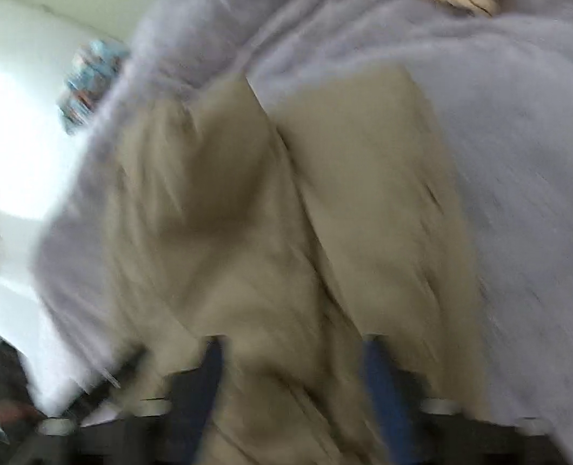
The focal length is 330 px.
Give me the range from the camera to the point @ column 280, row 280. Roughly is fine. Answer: 15 centimetres
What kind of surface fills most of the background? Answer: Soft, greyish-purple fabric
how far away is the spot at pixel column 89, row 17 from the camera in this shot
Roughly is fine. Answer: 187 centimetres
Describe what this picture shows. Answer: A blurry view of a crumpled tan or olive piece of cloth, possibly a garment, lying on soft greyish-purple fabric, with dark gripper parts along the bottom edge.
